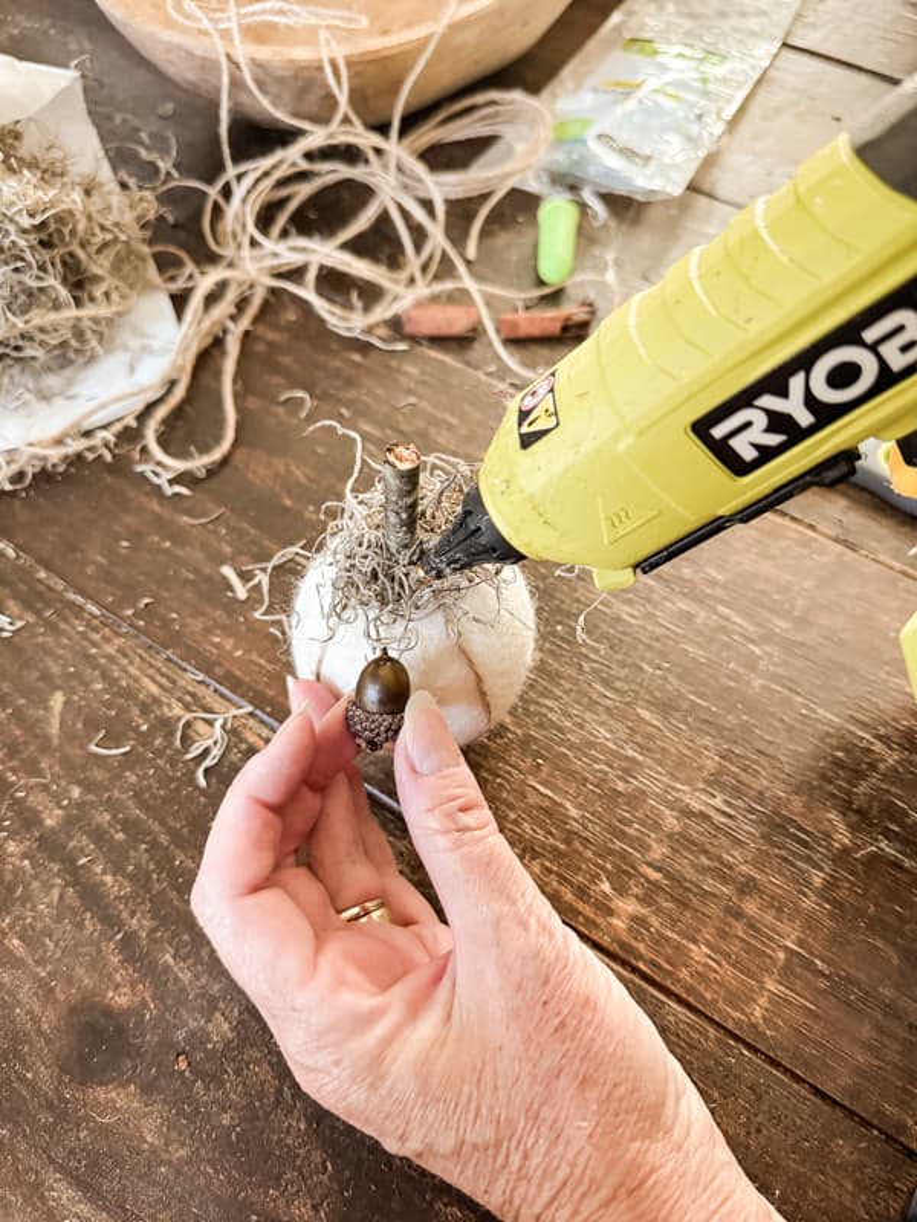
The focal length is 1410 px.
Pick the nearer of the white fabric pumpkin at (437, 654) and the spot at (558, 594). the white fabric pumpkin at (437, 654)
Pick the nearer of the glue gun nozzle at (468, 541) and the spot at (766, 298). the spot at (766, 298)
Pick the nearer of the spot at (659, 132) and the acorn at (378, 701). the acorn at (378, 701)
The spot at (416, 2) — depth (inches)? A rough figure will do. 22 in
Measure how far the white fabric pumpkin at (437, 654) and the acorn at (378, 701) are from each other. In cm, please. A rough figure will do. 3 cm
